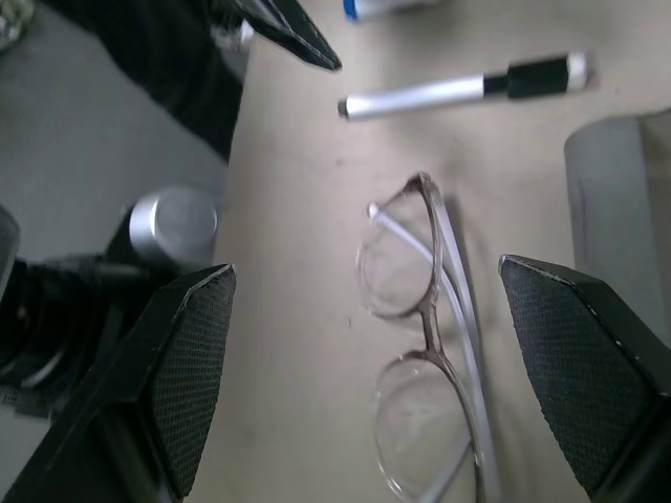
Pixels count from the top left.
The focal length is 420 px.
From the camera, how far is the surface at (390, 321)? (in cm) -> 16.6 centimetres
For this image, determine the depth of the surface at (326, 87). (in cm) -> 22.6 centimetres
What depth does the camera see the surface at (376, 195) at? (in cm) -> 19.1 centimetres
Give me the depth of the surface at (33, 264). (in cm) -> 33.9 centimetres
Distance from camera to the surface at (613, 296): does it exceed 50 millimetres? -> yes
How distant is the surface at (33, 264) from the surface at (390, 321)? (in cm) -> 32.1 centimetres
